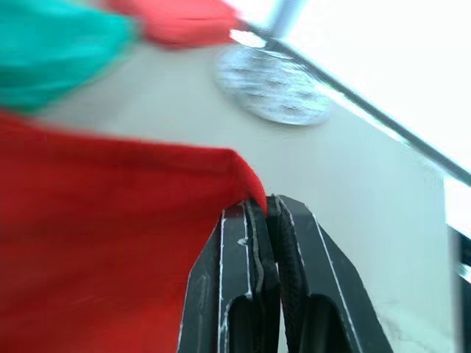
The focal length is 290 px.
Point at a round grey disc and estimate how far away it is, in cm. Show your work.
Pixel: (266, 82)
Opposite edges: (215, 71), (329, 100)
Size in the image = sqrt((329 - 215)^2 + (100 - 71)^2) = 118 px
True size ≈ 21.8 cm
Depth = focal length * true size / size in the image = 290 * 21.8 / 118 = 53.6 cm
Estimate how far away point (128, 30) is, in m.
0.446
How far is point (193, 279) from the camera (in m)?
0.062
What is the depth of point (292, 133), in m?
0.460
